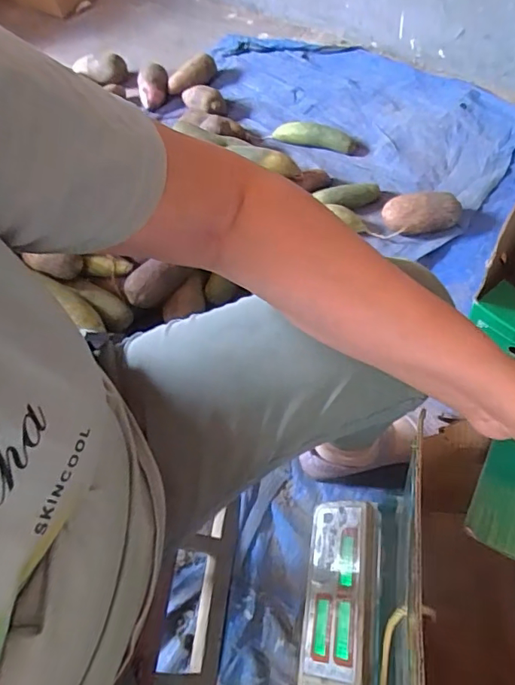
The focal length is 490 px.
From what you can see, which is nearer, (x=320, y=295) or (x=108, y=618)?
(x=320, y=295)

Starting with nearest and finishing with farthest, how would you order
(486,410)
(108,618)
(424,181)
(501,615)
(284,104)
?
(486,410) < (108,618) < (501,615) < (424,181) < (284,104)

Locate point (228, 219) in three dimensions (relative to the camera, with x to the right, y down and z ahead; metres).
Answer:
(-0.017, -0.079, 0.305)

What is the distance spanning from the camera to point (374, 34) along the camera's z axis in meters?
1.145

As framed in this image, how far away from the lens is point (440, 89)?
107.5 cm

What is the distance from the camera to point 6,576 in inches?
10.18

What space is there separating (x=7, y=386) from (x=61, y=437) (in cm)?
4.6

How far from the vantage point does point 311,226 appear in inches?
11.95

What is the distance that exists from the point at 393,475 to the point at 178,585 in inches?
12.86

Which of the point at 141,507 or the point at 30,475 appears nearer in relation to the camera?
the point at 30,475

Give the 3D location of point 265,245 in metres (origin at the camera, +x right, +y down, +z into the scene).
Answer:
(0.006, -0.063, 0.306)

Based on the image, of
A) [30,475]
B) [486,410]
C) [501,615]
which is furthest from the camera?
[501,615]

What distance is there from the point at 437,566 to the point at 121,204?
0.560m

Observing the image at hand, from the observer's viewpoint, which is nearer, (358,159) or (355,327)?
(355,327)

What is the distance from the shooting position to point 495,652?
53.9 cm

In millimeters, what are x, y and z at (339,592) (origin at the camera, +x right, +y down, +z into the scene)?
(106, 301, 647)

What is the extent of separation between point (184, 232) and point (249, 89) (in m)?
1.044

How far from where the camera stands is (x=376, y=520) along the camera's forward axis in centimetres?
64.8

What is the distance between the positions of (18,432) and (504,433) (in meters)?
0.263

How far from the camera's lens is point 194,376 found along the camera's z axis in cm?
41.3

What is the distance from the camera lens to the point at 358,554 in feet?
2.134

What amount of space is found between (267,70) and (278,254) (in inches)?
43.90

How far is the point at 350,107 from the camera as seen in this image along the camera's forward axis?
1.113 metres
